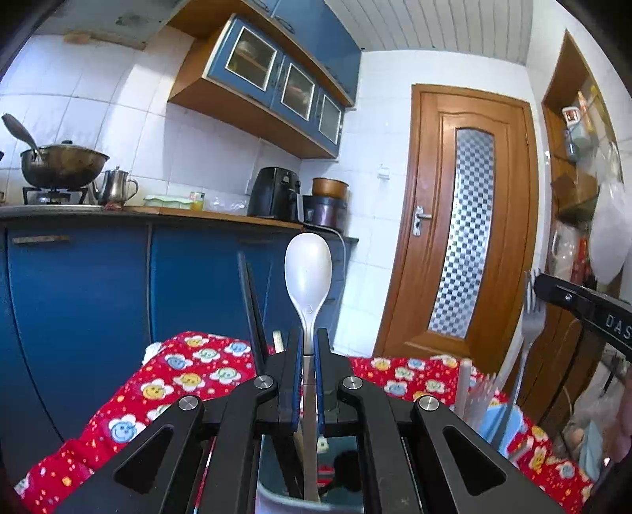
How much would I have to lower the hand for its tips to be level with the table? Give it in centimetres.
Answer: 14.5 centimetres
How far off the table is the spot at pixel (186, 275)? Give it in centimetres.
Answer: 4.8 centimetres
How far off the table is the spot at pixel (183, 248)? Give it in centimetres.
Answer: 12.1 centimetres
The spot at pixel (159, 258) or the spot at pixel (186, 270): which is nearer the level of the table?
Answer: the spot at pixel (186, 270)
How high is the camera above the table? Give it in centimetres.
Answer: 19.8 centimetres
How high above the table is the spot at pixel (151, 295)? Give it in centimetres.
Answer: 0.0 centimetres
